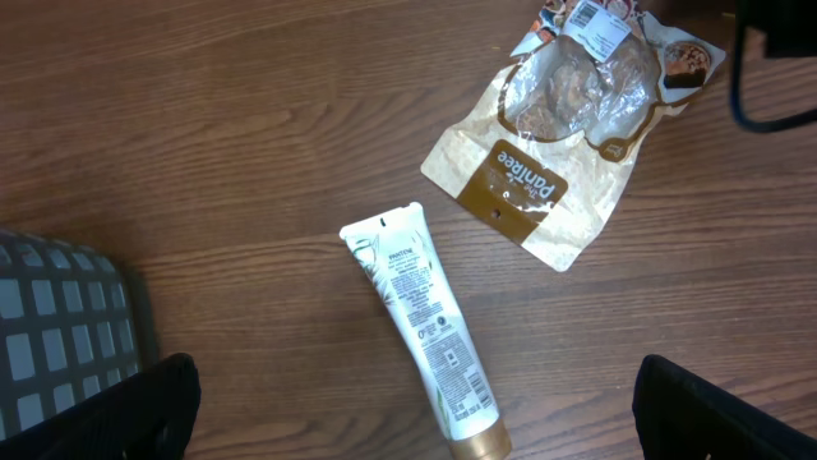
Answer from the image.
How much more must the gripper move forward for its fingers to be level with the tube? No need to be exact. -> Approx. 240 millimeters.
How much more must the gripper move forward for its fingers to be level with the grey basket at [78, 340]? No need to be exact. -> Approx. 149 millimeters.
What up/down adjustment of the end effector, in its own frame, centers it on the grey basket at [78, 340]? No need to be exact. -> Down 120 millimeters.
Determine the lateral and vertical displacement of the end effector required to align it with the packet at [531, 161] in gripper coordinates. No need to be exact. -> Right 103 millimeters, then down 30 millimeters.
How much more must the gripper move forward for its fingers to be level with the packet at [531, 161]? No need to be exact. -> Approx. 274 millimeters.
